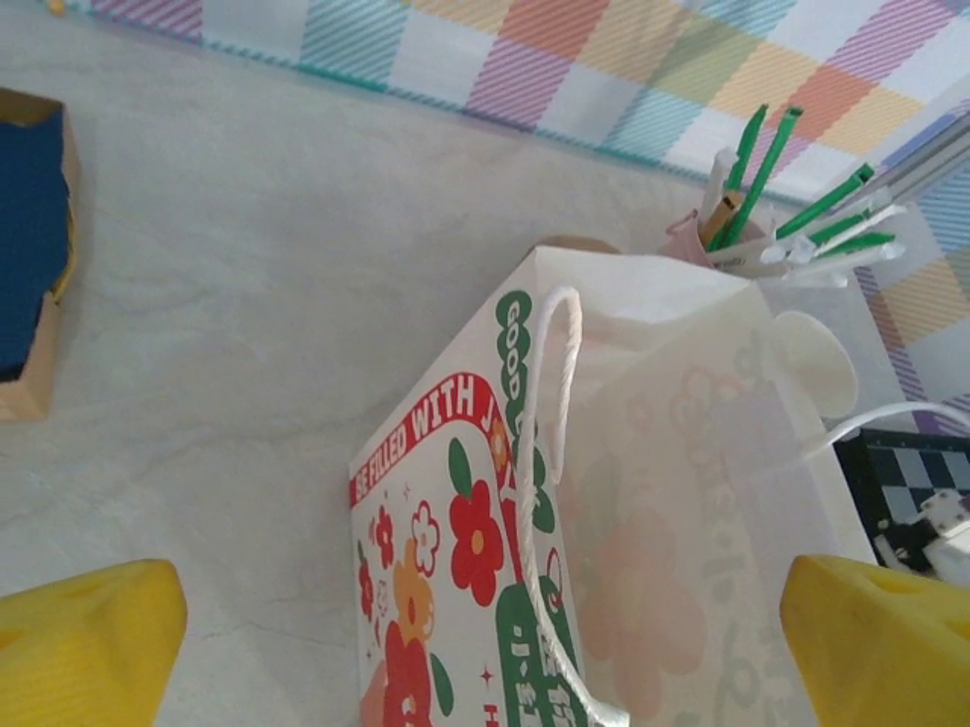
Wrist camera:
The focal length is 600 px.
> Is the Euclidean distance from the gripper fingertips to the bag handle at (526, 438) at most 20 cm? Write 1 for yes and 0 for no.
1
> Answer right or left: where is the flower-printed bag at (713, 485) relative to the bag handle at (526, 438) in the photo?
Right
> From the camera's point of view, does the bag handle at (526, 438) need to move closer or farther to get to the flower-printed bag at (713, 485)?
Farther
